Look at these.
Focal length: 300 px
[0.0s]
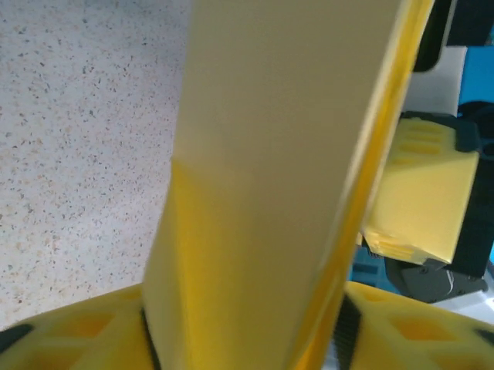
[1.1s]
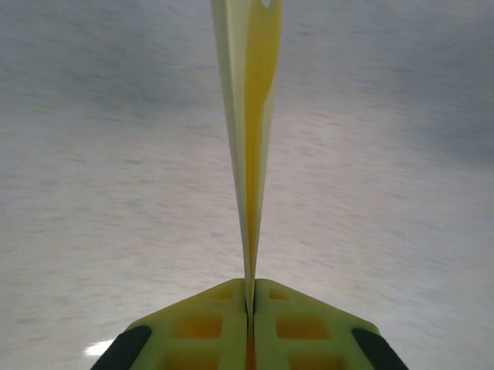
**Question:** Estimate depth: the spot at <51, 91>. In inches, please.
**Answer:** 9

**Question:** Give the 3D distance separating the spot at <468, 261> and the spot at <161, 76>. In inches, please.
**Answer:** 14

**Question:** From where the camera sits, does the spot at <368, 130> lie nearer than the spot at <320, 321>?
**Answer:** no

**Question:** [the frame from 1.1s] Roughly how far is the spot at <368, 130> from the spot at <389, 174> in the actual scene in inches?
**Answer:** 2

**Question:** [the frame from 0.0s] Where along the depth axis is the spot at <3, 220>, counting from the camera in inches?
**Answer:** 7

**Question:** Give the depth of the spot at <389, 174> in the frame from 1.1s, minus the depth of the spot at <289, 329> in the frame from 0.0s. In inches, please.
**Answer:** 9

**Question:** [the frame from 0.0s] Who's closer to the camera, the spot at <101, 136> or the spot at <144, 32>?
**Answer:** spot at <101, 136>

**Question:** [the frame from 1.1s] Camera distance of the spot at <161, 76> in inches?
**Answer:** 10

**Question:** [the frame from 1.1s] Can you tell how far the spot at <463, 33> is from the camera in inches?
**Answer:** 13

